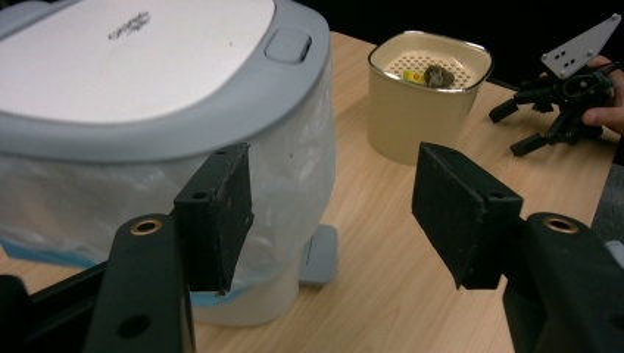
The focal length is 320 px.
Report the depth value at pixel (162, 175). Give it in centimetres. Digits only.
13.0

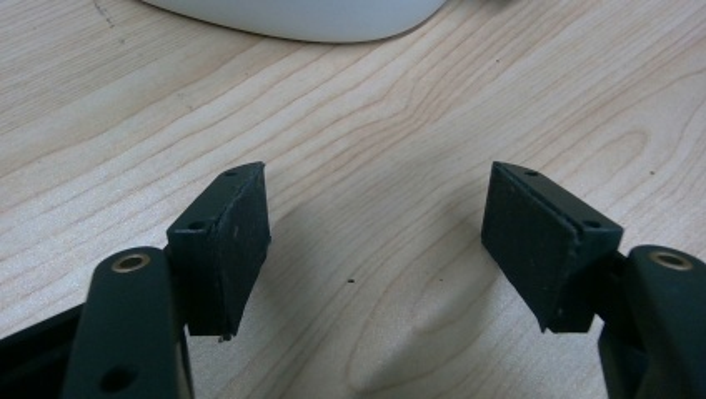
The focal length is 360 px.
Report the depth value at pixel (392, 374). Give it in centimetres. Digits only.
9.0

